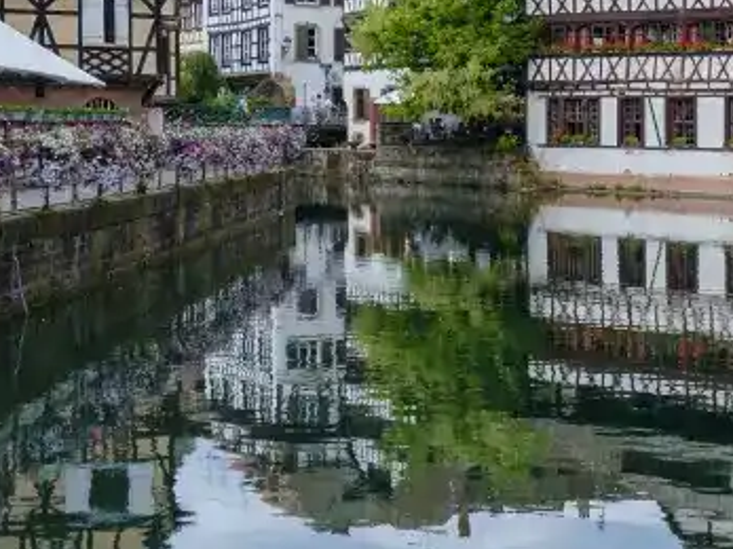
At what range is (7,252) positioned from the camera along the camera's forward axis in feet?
72.5

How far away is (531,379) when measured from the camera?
1971cm

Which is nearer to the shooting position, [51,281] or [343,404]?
[343,404]

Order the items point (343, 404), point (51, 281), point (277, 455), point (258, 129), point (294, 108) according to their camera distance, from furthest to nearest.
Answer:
1. point (294, 108)
2. point (258, 129)
3. point (51, 281)
4. point (343, 404)
5. point (277, 455)

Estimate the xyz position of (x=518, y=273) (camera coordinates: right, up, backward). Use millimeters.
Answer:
(2681, 18, -32531)

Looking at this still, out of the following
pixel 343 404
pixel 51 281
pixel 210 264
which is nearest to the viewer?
pixel 343 404

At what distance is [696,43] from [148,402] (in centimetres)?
4200

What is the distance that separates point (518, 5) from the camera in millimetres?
62791

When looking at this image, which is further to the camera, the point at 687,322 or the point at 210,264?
the point at 210,264

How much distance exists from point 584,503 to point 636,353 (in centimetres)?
872

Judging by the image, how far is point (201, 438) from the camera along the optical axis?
16154mm

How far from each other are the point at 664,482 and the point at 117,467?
4.29 metres

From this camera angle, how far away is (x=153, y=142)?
106 ft

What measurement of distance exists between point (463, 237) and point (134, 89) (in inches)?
436

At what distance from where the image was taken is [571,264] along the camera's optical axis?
34154 millimetres

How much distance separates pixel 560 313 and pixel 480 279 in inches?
212

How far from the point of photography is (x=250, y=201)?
4186cm

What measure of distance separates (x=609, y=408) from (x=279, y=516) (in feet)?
18.2

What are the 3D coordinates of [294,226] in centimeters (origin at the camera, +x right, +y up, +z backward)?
(-178, 119, -4629)

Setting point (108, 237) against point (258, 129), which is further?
point (258, 129)

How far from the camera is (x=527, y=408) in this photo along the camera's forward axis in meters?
17.8

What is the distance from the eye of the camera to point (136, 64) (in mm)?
47789

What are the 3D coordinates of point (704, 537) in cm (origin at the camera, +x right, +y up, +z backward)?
(228, -177, -1246)
